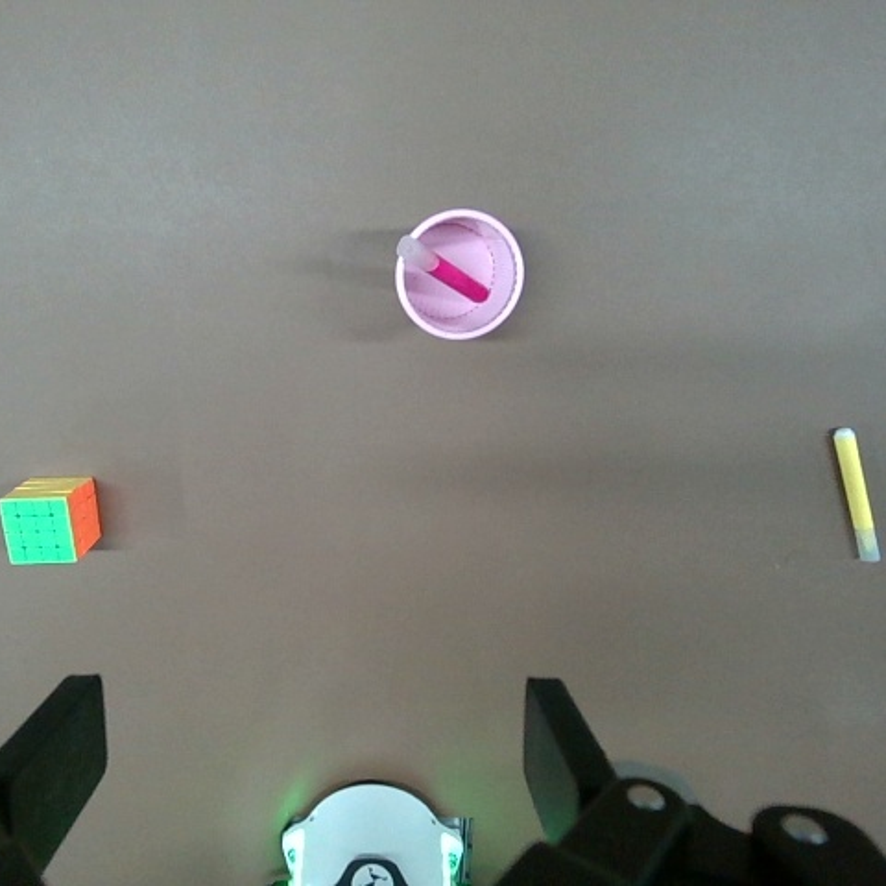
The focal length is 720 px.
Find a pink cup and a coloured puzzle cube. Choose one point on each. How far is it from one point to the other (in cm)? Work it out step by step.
Pink cup: pixel (471, 239), depth ≈ 56.5 cm
Coloured puzzle cube: pixel (48, 515), depth ≈ 59.7 cm
Gap in the image plane ≈ 41.4 cm
Depth gap = 59.7 - 56.5 = 3.2 cm
Straight-line distance = sqrt(gap in the image plane^2 + depth gap^2) = sqrt(41.4^2 + 3.2^2) = 41.5 cm
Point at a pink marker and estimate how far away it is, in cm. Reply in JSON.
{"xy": [414, 253], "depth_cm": 50.0}
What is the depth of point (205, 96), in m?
0.562
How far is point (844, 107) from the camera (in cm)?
55.1
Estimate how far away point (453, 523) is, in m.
0.649
